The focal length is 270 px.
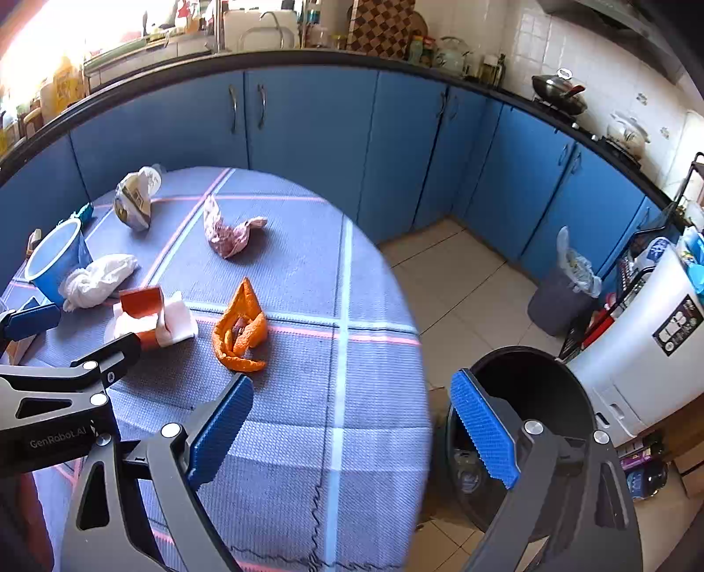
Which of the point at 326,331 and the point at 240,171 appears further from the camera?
the point at 240,171

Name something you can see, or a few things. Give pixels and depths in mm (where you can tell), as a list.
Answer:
- black bin [550, 389]: 265 mm
- peel [242, 330]: 155 mm
- white appliance [642, 352]
- grey lined bin [563, 291]: 824 mm

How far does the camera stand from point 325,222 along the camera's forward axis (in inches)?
9.76

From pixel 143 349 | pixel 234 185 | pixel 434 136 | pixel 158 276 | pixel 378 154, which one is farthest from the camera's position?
pixel 434 136

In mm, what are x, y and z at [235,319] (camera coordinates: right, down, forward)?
(-75, 13, 161)

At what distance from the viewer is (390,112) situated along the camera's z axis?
0.676 m

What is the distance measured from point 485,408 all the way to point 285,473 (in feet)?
0.331

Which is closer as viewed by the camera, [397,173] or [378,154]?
[378,154]

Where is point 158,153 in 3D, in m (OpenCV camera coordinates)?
(-0.382, -0.285, 0.372)

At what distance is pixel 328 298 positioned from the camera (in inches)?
7.50

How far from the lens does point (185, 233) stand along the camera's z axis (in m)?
0.223

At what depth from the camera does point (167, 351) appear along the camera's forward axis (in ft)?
0.482

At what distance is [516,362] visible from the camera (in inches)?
10.63

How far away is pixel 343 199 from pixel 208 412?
83.6 centimetres

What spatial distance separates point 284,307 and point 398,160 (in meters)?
0.862

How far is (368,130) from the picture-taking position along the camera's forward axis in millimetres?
683

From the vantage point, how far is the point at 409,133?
788mm

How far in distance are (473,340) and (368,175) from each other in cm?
69.0
